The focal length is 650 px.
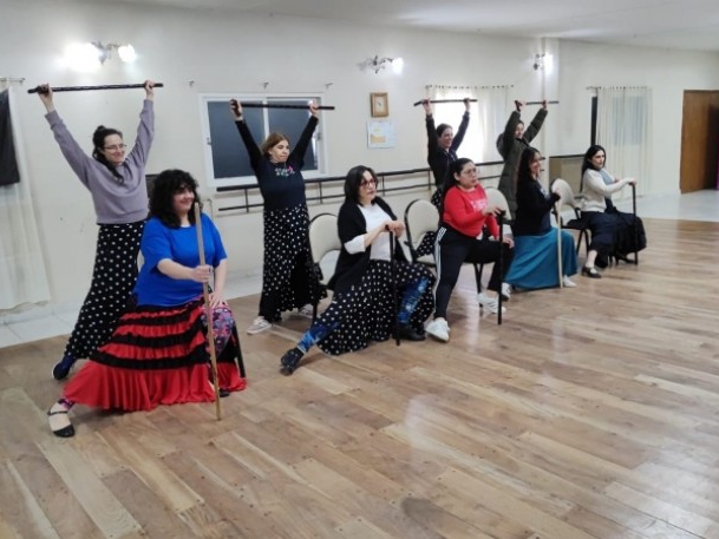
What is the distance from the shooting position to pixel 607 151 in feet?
31.0

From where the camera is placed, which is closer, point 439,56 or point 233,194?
point 233,194

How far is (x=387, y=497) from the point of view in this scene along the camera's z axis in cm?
225

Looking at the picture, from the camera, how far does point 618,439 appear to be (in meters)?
2.57

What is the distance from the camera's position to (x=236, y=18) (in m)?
5.70

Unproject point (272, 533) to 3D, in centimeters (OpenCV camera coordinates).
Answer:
(-28, 84, 208)

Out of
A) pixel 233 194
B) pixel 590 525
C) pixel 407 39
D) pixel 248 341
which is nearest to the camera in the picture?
pixel 590 525

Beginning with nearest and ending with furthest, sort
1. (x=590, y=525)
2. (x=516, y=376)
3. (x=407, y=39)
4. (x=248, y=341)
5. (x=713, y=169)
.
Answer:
(x=590, y=525) → (x=516, y=376) → (x=248, y=341) → (x=407, y=39) → (x=713, y=169)

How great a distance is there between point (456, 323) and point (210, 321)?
1846 millimetres

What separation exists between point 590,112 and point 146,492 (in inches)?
337

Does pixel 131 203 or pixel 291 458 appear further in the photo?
pixel 131 203

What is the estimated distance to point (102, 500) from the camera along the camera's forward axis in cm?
232

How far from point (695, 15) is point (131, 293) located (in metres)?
6.92

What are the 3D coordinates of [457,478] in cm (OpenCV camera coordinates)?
(36, 76, 235)

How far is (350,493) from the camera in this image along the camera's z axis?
229cm

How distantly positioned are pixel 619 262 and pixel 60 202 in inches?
185

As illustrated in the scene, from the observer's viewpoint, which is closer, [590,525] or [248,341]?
[590,525]

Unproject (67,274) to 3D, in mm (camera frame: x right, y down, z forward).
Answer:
(-2270, 37, 5099)

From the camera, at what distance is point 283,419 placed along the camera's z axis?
2.94 metres

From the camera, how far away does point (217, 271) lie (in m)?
3.17

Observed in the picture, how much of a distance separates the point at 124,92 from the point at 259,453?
3643 millimetres

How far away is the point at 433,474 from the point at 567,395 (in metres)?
0.96

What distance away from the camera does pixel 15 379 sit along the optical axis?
3.67 metres
